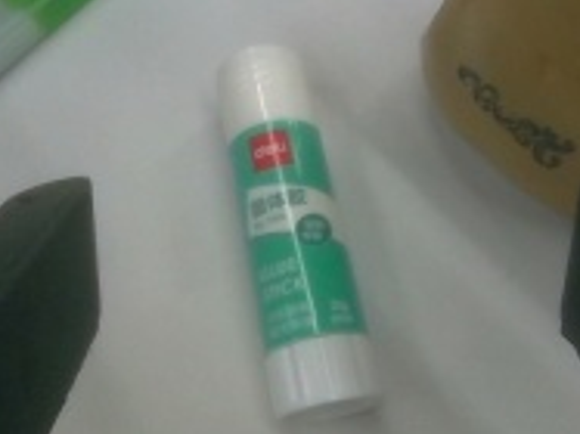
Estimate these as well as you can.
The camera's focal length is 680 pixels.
Does the spot at (404, 327) sit beyond the 7 cm mark from the camera? Return a boolean.
True
Not the pixel distance, the real one: how far is the spot at (97, 168) from the green label near (296, 234), in centimeters?
7.7
So which is further, the spot at (75, 35) or the green label near (296, 234)?
spot at (75, 35)
What's the camera depth reading for the spot at (97, 168), in centimeters?
20.5
Estimate depth: the spot at (26, 373). Give it in centimeters.
7.4
What's the depth to the spot at (575, 392), in centimeters?
16.4
Need depth of the spot at (153, 88) from the camera. Give it in centimeters.
21.4
